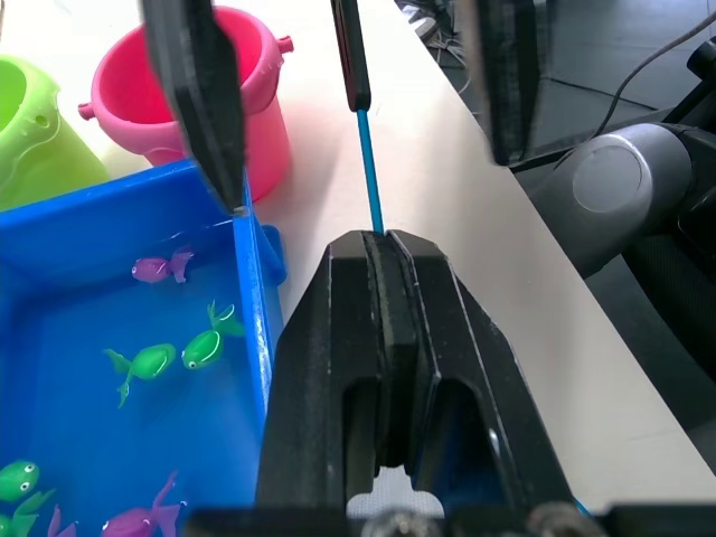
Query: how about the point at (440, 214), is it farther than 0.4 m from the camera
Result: nope
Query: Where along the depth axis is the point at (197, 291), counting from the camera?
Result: Its depth is about 27.1 cm.
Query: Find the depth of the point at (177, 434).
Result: The depth is 22.7 cm.
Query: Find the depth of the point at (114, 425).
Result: Maybe 23.5 cm.
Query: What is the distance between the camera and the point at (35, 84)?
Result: 27.8 cm or so.
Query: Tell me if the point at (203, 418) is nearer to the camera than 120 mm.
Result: nope
